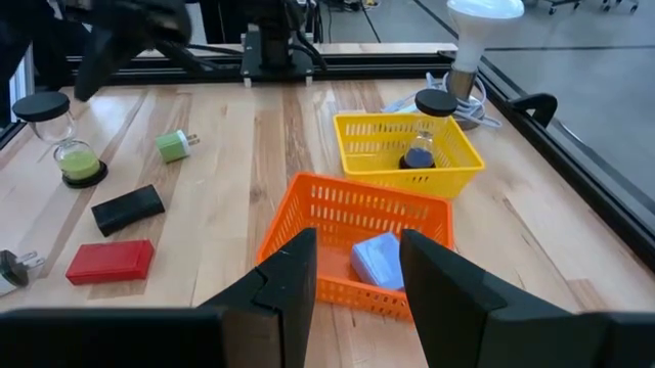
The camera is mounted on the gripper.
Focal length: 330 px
Does the green charger located at <176, 145> appear on the left or right relative to the tool tip? Tell me briefly.
I'm going with left.

I'd like the distance from the camera to the green charger located at <176, 145>. In m, please. Tell me briefly.
The green charger located at <176, 145> sits about 0.41 m away.

